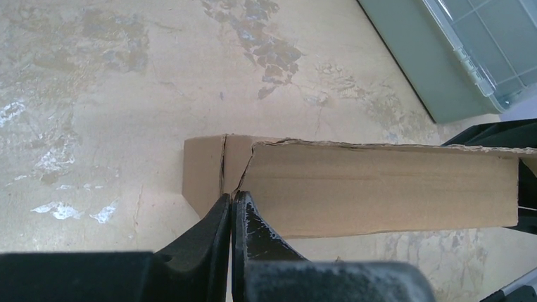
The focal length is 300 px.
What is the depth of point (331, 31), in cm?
50.8
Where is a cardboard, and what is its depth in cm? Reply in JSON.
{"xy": [332, 189], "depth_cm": 19.6}
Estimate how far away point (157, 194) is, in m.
0.33
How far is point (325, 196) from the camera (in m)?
0.20
